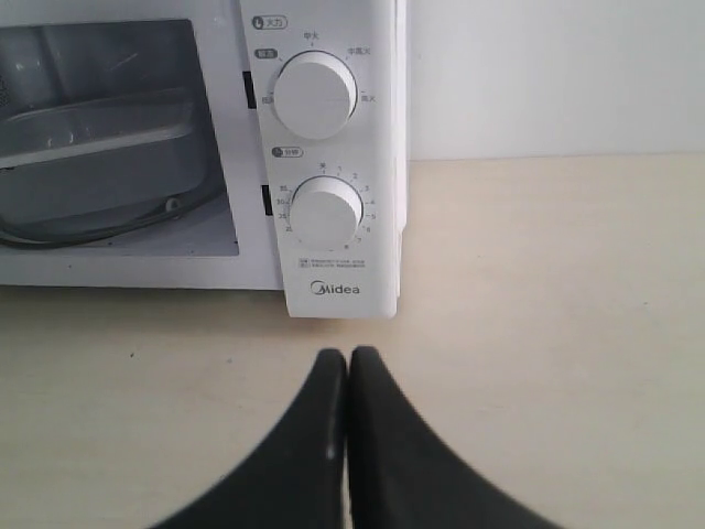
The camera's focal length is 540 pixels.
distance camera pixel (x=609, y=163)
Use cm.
About 62.0 cm from the camera.

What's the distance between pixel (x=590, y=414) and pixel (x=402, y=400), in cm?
It comes to 27.9 cm.

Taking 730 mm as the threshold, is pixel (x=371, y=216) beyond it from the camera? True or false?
False.

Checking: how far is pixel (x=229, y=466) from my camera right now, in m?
Its depth is about 0.310 m.

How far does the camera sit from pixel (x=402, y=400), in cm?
9.0 cm or so.

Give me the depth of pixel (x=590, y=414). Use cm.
32.4 cm.

